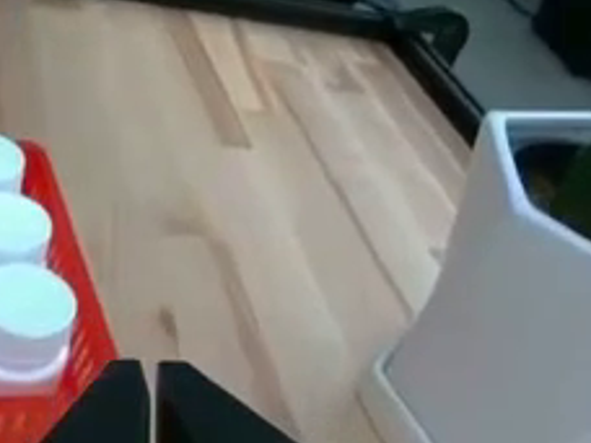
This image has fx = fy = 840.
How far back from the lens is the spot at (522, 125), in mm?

Looks like 373 mm.

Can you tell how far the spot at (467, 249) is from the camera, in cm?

Its depth is about 34.0 cm.

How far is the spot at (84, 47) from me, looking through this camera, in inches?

23.3 in, roughly.

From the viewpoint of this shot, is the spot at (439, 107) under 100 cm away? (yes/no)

Yes.

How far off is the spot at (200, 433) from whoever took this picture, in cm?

8.2 cm, roughly.

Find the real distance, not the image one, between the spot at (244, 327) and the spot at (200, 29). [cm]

Somewhere around 33.8 cm.

